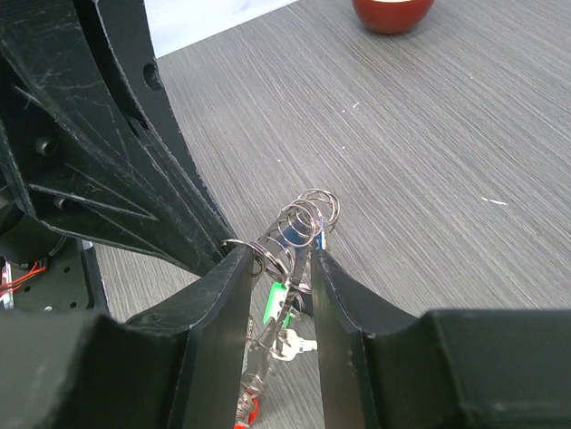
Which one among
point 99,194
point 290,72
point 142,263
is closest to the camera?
point 99,194

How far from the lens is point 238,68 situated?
481mm

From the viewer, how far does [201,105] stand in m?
0.452

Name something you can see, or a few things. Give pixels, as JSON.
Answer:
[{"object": "green tag", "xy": [274, 297]}, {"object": "small rings", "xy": [308, 211]}]

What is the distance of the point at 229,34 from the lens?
1.712ft

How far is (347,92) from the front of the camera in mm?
434

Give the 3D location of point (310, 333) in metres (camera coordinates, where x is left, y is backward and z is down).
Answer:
(-0.021, -0.297, 0.099)

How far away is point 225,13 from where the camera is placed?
555 mm

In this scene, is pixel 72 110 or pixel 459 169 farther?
pixel 459 169

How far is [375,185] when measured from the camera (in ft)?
1.191

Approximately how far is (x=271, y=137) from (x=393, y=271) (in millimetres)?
204

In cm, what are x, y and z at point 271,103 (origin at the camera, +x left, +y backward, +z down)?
(1.7, -44.0, -13.7)

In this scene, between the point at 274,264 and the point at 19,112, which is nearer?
the point at 19,112

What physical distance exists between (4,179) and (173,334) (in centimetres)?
12.3

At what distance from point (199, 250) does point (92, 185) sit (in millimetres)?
47

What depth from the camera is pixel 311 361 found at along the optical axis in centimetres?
28.6

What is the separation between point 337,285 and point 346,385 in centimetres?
3.8

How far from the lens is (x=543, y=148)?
363mm
